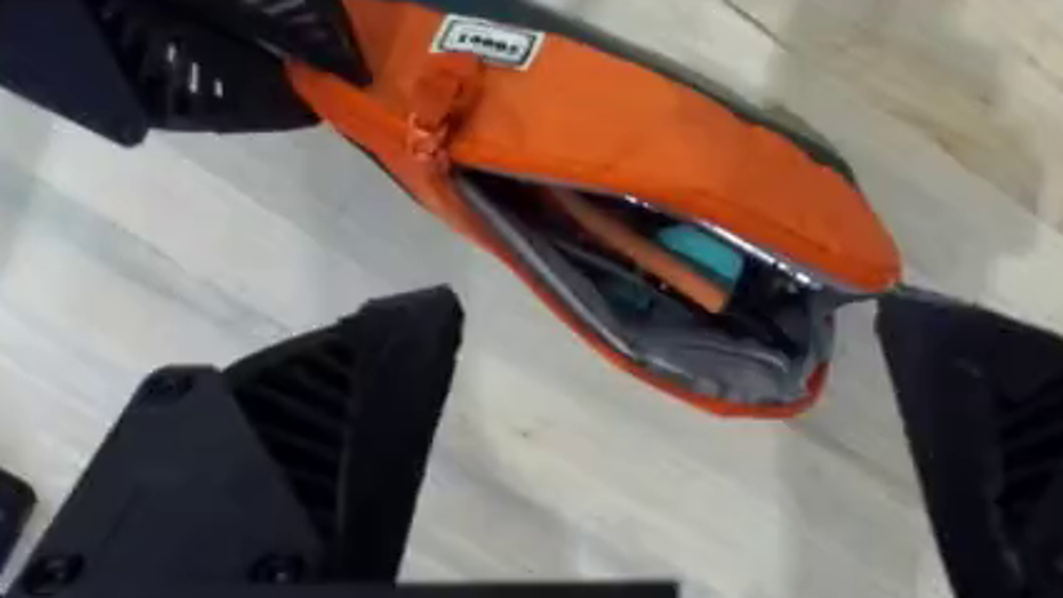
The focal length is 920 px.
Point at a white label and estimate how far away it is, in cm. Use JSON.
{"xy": [506, 46], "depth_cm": 32.3}
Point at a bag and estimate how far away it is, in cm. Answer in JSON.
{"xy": [671, 211], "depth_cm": 29.3}
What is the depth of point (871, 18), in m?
0.355
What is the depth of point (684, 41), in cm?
36.2
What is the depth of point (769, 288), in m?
0.355
